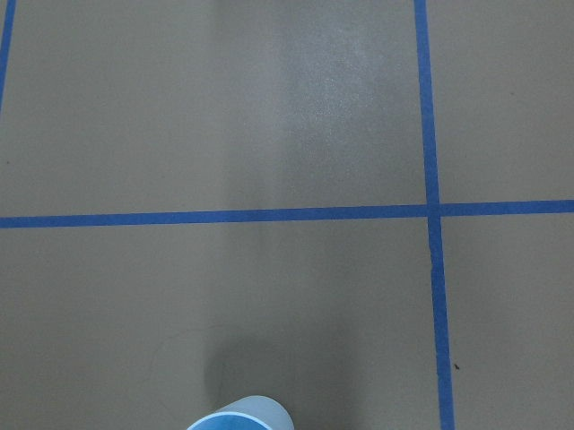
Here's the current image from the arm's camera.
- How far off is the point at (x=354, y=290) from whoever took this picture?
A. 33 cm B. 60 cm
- A
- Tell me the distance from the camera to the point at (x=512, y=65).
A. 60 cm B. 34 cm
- B
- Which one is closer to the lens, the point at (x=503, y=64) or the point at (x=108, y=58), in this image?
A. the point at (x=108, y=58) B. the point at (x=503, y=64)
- B
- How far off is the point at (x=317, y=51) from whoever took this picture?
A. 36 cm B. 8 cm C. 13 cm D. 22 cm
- A
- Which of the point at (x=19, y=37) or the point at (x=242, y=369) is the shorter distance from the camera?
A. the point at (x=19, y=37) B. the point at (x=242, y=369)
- B
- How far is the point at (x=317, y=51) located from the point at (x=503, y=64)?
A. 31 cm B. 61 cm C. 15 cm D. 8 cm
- C
